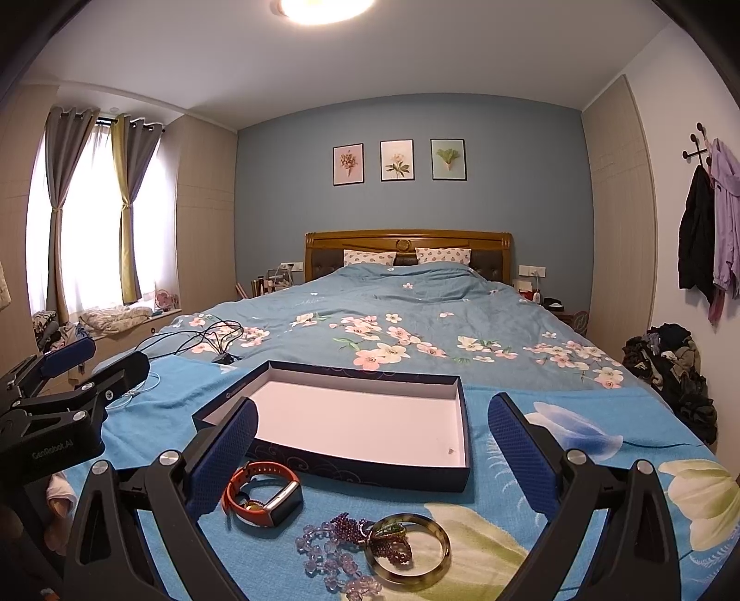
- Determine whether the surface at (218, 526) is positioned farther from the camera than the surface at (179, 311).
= No
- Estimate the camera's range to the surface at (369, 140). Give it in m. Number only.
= 2.22
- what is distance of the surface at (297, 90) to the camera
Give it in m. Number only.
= 1.86
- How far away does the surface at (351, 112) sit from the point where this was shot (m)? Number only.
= 2.17
